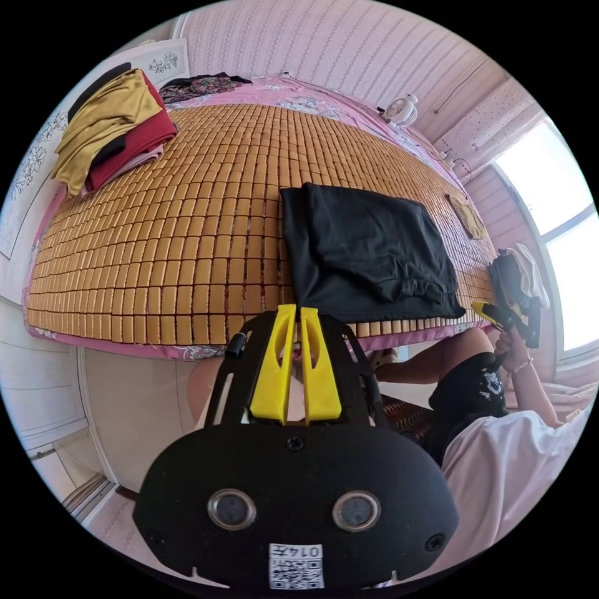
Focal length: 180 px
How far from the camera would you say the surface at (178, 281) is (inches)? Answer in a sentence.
Its depth is about 9.9 inches.
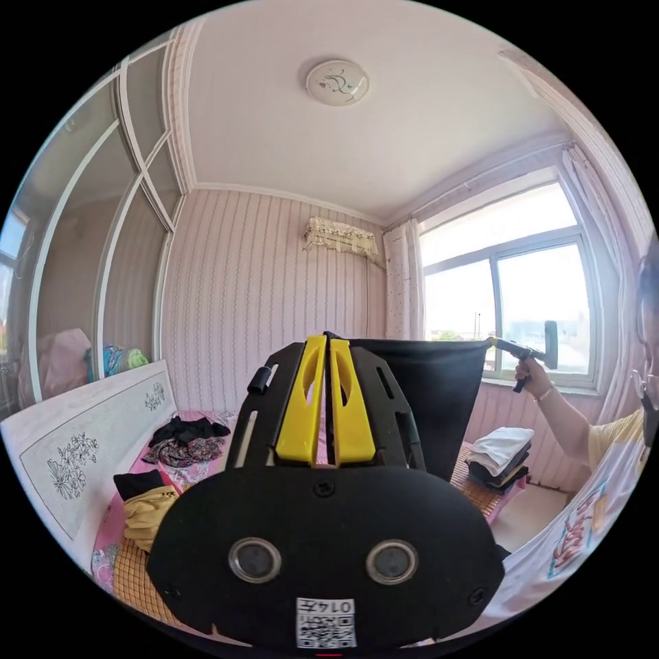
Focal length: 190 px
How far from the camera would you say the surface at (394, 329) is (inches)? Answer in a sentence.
Its depth is about 118.4 inches.
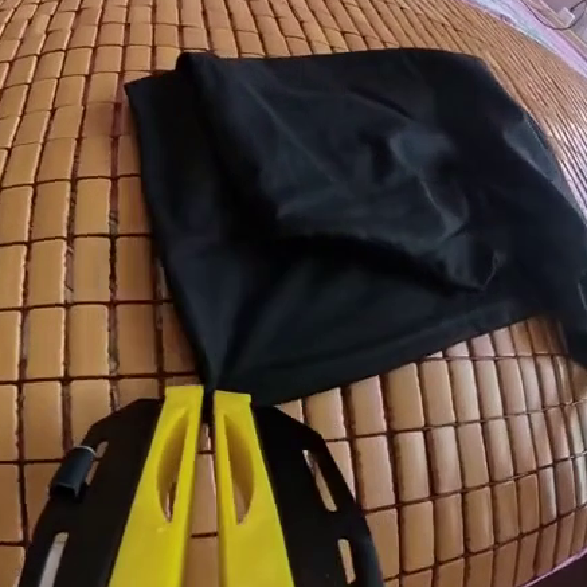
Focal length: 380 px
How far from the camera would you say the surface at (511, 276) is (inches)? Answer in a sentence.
Its depth is about 13.0 inches.
